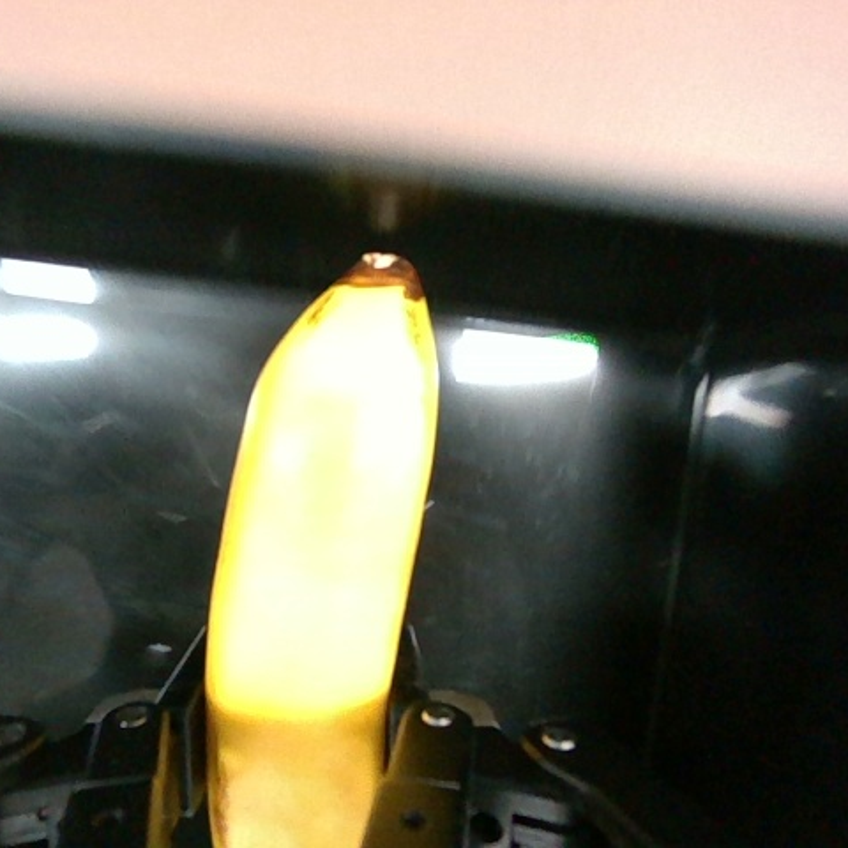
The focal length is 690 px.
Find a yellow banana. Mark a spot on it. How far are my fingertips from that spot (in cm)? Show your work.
Where the fingertips would meet: pixel (305, 690), depth ~ 16.4 cm
Yellow banana: pixel (325, 507), depth ~ 12.1 cm
Ahead = object depth - fingertip depth = 12.1 - 16.4 = -4.3 cm
Right of the fingertips ~ 0.6 cm
Down from the fingertips ~ -4.9 cm
Straight-line distance = sqrt(ahead**2 + right**2 + down**2) = sqrt((-4.3)**2 + 0.6**2 + (-4.9)**2) = 6.5 cm
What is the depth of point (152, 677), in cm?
19.7
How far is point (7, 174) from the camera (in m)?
0.166
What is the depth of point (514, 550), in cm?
20.0
